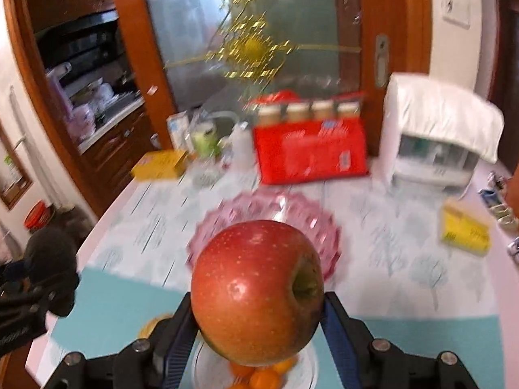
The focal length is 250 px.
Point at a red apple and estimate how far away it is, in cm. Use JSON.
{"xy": [258, 289], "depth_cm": 8.3}
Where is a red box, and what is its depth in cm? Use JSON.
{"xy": [303, 151], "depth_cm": 56.4}
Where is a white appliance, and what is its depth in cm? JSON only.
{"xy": [440, 127], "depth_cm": 37.2}
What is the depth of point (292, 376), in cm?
33.3
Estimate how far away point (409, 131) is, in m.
0.396
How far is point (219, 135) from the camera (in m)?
0.730
